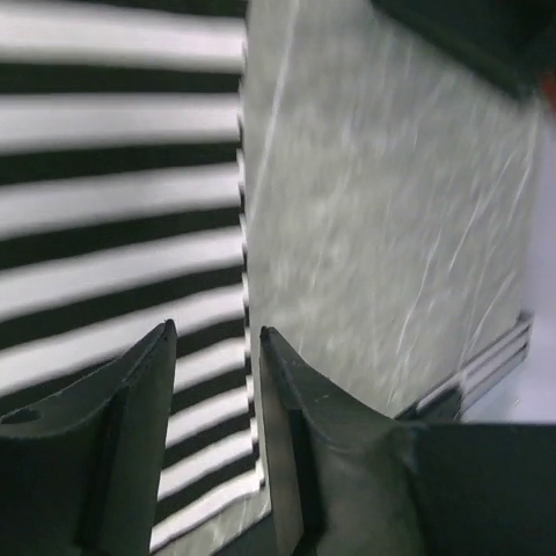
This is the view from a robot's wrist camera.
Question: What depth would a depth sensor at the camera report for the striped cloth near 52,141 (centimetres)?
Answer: It's roughly 20.9 cm from the lens.

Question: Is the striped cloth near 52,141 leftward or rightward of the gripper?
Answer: Easy: left.

